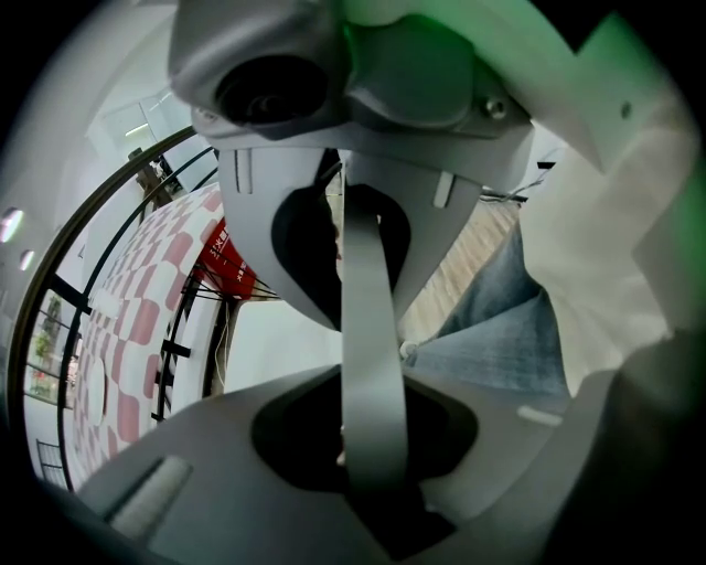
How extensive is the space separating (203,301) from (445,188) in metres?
1.40

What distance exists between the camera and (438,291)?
38.12 inches

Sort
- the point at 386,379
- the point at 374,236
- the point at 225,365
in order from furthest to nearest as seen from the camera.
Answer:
1. the point at 225,365
2. the point at 374,236
3. the point at 386,379

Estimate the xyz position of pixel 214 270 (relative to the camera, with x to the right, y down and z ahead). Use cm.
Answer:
(-74.6, -5.6, 71.0)

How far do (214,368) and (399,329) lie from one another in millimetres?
1142

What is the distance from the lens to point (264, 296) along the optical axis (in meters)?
0.99

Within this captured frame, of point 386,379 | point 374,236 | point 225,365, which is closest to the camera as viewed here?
point 386,379

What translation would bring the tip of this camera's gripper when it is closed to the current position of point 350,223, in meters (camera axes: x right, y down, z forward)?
(-0.011, -0.079, -0.038)

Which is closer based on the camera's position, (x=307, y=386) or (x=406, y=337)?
(x=307, y=386)

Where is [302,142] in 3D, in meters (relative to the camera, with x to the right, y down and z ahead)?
(-0.019, -0.047, 0.045)

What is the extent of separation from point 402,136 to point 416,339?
91.7 centimetres

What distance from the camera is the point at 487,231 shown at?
1.24 meters

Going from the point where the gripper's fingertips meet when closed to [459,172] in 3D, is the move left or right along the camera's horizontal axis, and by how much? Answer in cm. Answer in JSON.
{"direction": "right", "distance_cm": 3.0}

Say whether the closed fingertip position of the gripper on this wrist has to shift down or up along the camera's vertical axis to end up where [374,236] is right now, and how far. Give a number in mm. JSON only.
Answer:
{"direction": "up", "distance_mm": 72}

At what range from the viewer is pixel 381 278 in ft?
0.19

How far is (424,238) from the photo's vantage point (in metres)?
0.07

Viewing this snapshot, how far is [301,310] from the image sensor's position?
0.347 ft

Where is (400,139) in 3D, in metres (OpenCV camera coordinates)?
(0.014, -0.047, 0.045)

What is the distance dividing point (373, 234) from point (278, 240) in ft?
0.15

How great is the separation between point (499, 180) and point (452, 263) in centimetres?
119.9

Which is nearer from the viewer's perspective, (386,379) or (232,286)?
(386,379)

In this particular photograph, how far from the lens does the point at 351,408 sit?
3.7 centimetres

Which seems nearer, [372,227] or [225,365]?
[372,227]

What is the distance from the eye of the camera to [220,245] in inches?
29.11

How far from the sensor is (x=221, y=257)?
75.1 centimetres

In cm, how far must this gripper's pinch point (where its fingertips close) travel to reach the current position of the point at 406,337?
81.5
